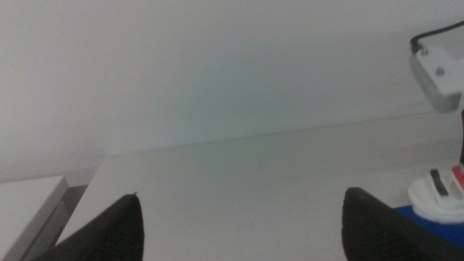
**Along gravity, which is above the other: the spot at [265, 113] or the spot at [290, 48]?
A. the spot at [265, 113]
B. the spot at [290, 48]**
B.

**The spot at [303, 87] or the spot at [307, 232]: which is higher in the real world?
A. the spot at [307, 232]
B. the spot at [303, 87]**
B.

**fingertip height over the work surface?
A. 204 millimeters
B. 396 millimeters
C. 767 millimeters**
A.

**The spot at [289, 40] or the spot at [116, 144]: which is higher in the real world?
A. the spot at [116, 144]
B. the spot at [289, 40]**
B.

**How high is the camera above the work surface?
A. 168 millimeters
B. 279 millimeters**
B.

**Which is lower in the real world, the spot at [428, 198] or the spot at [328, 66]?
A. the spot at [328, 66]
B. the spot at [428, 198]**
B.

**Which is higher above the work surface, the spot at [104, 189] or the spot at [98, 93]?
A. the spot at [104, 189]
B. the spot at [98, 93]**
B.

